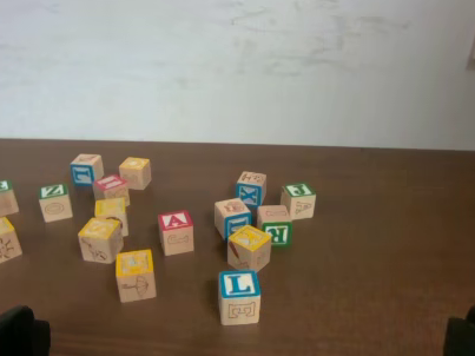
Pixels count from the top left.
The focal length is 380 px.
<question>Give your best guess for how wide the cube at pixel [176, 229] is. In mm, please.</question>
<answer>32 mm</answer>
